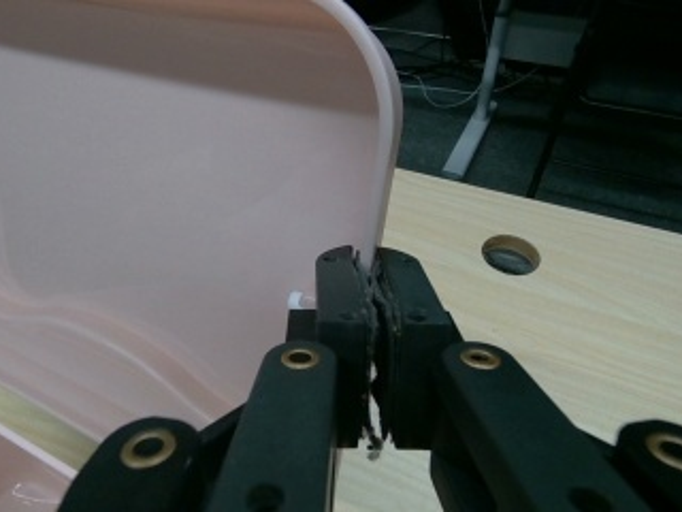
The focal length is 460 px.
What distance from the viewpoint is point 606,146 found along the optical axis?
1.59 metres

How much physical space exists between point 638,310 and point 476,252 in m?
0.13

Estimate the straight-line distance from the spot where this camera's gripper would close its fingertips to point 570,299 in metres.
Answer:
0.32

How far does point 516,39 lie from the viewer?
1.45 meters

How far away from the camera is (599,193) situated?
1.43 meters

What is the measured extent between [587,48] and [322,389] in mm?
1221

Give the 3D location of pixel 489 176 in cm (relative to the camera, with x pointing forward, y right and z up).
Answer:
(149.0, 46.9, 25.4)

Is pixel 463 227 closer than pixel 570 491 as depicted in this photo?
No

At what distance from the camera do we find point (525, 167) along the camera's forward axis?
1.52m

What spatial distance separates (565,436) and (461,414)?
0.01 m

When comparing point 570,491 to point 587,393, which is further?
point 587,393

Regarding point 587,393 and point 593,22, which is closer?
point 587,393

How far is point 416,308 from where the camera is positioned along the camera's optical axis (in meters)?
0.08

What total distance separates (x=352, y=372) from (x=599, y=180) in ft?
5.33

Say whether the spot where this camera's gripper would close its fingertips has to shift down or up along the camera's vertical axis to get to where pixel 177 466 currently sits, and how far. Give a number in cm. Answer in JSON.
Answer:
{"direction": "down", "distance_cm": 1.8}

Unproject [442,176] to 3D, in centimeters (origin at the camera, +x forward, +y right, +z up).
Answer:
(149.6, 32.2, 25.6)

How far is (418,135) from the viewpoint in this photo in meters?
1.67

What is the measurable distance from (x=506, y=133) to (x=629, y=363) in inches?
57.54

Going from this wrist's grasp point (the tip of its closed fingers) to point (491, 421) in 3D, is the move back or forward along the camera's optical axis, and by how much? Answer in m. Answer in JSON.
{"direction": "back", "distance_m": 0.054}

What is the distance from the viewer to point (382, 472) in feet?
0.94

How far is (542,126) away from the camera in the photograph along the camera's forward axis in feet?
5.51

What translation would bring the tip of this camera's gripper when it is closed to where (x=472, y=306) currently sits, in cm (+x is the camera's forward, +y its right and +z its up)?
(26.3, 10.0, -3.4)

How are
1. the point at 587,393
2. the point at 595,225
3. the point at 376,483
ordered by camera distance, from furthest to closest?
the point at 595,225, the point at 587,393, the point at 376,483

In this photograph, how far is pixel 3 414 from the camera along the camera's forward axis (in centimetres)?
31.2

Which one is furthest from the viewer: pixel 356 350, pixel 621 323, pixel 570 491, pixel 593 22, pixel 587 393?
pixel 593 22

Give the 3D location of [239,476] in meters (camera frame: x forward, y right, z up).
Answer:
(0.049, -0.011, -0.024)

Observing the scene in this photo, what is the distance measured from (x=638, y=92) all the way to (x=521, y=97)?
832 millimetres
